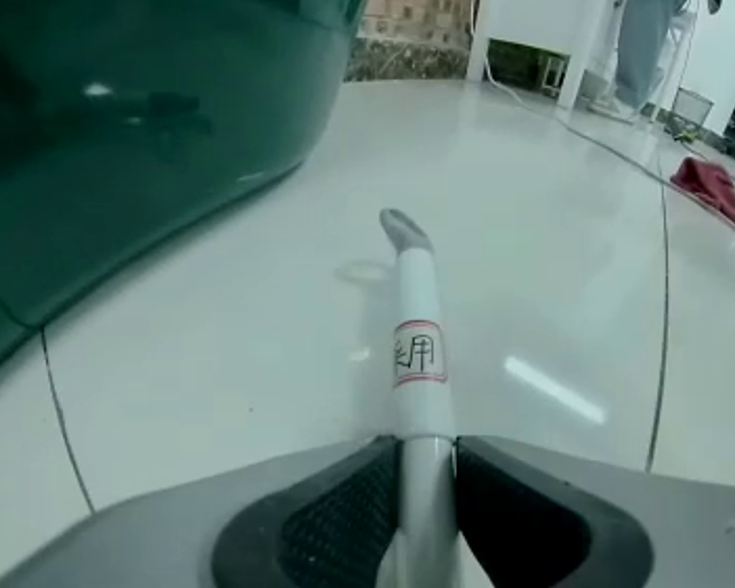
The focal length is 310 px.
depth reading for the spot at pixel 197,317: 6.6 in.
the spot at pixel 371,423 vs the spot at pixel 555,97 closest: The spot at pixel 371,423.
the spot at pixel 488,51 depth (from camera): 40.5 in.
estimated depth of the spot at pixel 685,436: 4.2 in.
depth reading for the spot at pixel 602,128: 28.1 in.
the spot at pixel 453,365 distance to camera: 5.8 in.
